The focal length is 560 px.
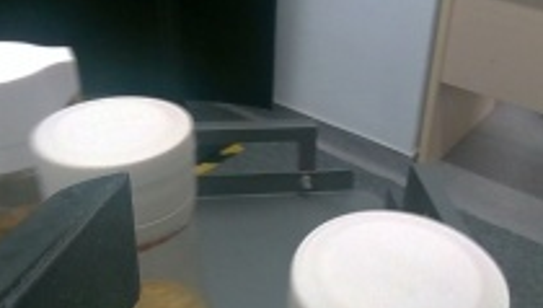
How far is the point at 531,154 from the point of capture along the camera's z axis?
1.90 meters

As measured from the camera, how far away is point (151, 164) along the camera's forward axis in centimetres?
18.9

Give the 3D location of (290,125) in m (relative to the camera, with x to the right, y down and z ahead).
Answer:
(0.014, -0.020, 0.394)

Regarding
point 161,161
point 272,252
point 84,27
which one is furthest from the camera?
point 84,27

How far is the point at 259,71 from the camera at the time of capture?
188.8 cm

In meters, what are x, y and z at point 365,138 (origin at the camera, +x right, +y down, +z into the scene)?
(0.311, -0.051, 1.827)

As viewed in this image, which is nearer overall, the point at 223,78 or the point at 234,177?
the point at 234,177

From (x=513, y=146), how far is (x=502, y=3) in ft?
2.43

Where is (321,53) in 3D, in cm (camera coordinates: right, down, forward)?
(16.4, -32.1, 179.5)

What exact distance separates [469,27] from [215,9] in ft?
2.42

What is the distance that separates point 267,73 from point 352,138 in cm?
35.9

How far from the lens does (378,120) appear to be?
1765 millimetres

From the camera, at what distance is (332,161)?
190.0 cm

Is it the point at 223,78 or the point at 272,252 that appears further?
the point at 223,78

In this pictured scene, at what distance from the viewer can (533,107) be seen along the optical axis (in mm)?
1419

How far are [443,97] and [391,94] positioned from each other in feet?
0.52

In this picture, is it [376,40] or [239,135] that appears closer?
[239,135]

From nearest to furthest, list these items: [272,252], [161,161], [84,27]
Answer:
1. [161,161]
2. [272,252]
3. [84,27]

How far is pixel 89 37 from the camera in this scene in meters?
1.56

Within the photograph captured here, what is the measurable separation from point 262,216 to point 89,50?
132.6cm

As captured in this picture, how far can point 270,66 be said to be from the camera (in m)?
1.90

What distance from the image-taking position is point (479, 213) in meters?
1.62

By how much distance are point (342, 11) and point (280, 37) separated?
27.6 centimetres
